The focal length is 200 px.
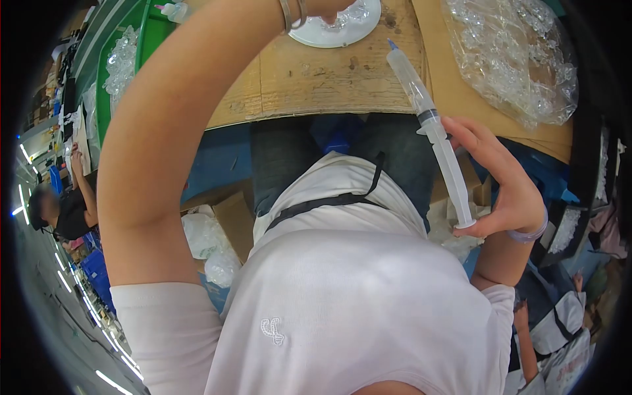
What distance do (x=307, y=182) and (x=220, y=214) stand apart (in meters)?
0.65

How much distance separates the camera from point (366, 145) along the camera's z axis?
410mm

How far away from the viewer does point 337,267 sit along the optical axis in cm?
14.6

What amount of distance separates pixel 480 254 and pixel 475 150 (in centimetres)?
22.6

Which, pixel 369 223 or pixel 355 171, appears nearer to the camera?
pixel 369 223

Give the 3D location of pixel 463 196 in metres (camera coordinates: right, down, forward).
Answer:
(0.123, -0.002, 0.149)

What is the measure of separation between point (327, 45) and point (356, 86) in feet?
0.22

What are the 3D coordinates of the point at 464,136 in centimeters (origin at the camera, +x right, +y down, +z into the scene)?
(11.4, -5.1, 13.1)

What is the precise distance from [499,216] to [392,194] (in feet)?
0.67

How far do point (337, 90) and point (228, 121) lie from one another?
16.3 cm

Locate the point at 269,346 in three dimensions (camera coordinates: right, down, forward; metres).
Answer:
(-0.039, 0.104, 0.112)

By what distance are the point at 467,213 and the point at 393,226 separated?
0.11 metres

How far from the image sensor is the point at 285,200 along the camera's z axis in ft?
1.09

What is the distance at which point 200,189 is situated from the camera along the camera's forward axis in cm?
123.3

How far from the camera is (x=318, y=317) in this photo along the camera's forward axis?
0.413 feet

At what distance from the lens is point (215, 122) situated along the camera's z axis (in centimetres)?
26.5

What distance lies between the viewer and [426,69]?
187mm

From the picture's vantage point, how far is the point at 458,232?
0.15 meters

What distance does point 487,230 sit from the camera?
138 millimetres
